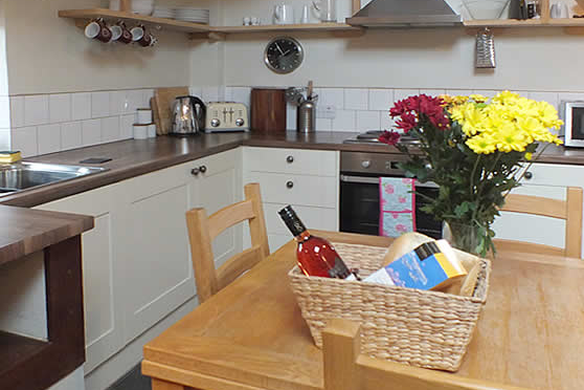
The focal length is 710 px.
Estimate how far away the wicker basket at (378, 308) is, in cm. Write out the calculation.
Opposite edges: (288, 272), (486, 300)
Physical span ≈ 32.7 cm
Span in the image = √((486 − 288)² + (300 − 272)²) = 200 px
Depth = focal length × physical span ÷ span in the image = 710 × 32.7 ÷ 200 = 116.1 cm
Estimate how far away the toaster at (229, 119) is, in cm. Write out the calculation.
Opposite edges: (205, 116), (248, 116)
Physical span ≈ 26.0 cm
Span in the image = 248 − 205 = 43 px
Depth = focal length × physical span ÷ span in the image = 710 × 26.0 ÷ 43 = 429.3 cm
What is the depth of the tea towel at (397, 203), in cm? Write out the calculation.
Opposite edges: (395, 177), (395, 237)
Physical span ≈ 30.6 cm
Span in the image = 237 − 177 = 60 px
Depth = focal length × physical span ÷ span in the image = 710 × 30.6 ÷ 60 = 362.1 cm
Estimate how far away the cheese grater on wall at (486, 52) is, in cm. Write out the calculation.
Opposite edges: (484, 29), (484, 70)
Physical span ≈ 22.8 cm
Span in the image = 70 − 29 = 41 px
Depth = focal length × physical span ÷ span in the image = 710 × 22.8 ÷ 41 = 394.8 cm
